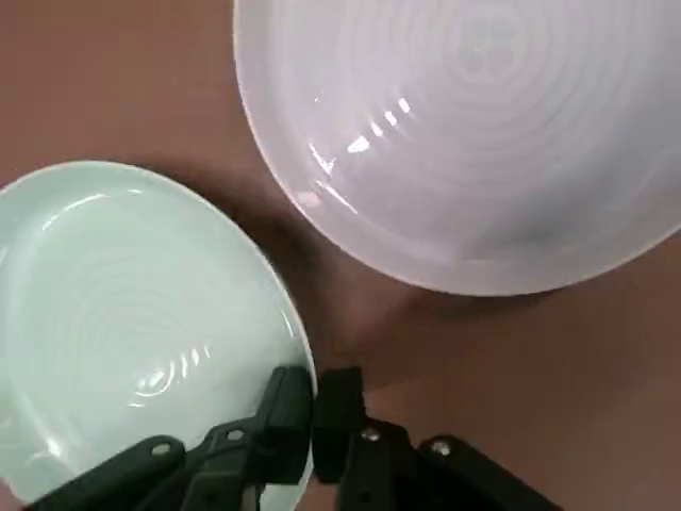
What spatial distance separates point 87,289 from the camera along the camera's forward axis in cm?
18.7

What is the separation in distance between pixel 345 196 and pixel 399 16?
0.235 ft

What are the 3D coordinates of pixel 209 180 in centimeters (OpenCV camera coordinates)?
(-5.9, -3.5, 18.1)

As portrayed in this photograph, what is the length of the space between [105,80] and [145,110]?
2.2 cm

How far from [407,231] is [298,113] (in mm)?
65

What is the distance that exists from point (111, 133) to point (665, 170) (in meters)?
0.226

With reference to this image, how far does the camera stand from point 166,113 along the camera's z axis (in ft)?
0.584

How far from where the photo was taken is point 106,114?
18.2 cm

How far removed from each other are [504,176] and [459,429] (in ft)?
0.367

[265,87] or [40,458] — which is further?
[40,458]

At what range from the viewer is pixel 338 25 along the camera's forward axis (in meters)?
0.160

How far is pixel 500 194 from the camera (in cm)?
16.3

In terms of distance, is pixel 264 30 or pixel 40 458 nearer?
pixel 264 30

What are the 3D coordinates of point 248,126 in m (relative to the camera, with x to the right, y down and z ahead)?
(-0.041, -0.057, 0.175)

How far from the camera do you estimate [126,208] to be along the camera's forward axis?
0.172 meters

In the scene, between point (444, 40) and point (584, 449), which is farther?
point (584, 449)

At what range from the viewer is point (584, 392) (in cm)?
17.3

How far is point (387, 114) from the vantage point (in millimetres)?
164

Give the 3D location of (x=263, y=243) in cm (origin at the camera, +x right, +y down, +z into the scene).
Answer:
(-3.6, -0.7, 18.2)

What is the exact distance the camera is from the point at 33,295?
19.0cm
